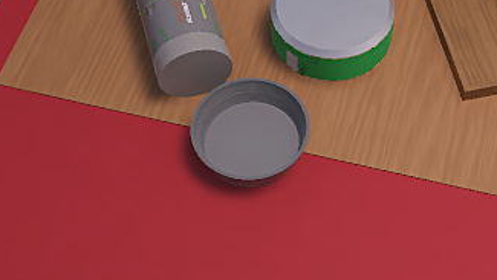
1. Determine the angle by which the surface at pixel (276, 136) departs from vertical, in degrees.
90
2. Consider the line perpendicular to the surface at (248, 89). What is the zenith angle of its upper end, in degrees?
76
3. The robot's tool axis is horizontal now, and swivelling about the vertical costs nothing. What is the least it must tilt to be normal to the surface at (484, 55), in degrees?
90
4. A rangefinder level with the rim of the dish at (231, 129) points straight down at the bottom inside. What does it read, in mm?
19
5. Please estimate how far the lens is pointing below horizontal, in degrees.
59
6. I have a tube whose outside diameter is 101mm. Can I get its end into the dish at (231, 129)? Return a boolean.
False
